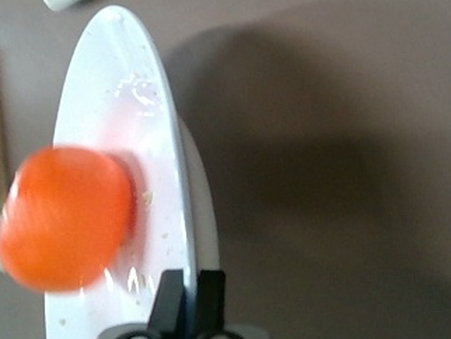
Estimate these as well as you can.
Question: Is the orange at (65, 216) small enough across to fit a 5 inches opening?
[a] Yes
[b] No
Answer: [a]

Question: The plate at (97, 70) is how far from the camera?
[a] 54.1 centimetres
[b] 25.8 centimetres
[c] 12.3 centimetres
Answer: [b]

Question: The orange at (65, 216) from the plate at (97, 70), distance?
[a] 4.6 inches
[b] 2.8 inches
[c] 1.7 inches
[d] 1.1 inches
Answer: [b]

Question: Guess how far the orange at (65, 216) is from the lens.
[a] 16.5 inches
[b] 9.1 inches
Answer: [b]

